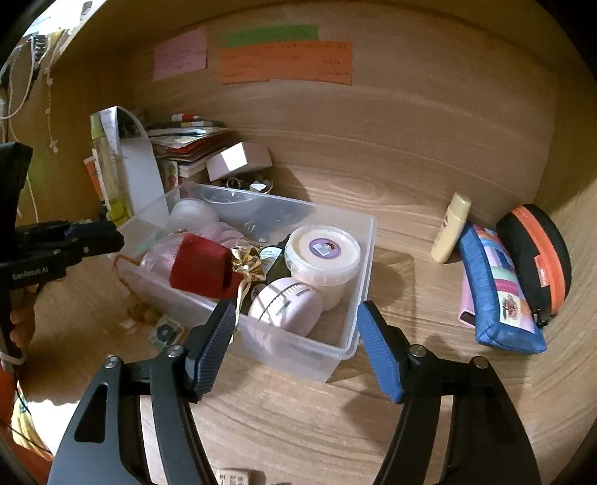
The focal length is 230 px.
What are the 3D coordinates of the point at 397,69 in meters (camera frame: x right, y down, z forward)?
(0.130, -0.225, 0.204)

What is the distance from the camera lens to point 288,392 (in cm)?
16.2

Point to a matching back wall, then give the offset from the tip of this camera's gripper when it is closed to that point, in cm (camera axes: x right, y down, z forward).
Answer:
(410, 123), offset (15.0, -19.9, 11.2)

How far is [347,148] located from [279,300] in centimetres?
24.0

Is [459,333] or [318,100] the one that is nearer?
[459,333]

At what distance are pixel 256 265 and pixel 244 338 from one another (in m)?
0.06

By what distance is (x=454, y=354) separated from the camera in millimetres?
178

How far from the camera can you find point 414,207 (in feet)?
1.00

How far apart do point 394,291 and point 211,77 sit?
424mm

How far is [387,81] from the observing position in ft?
0.72

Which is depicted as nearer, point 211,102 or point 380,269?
point 380,269

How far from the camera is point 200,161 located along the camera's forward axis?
0.30 metres

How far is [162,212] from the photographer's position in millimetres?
259

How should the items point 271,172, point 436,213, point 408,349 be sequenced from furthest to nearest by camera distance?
point 271,172 > point 436,213 > point 408,349

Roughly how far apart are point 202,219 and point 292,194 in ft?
0.54

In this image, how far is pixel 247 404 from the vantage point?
151mm

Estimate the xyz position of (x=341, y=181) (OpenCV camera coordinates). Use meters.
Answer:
(0.070, -0.099, 0.330)

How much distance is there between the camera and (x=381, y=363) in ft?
0.25
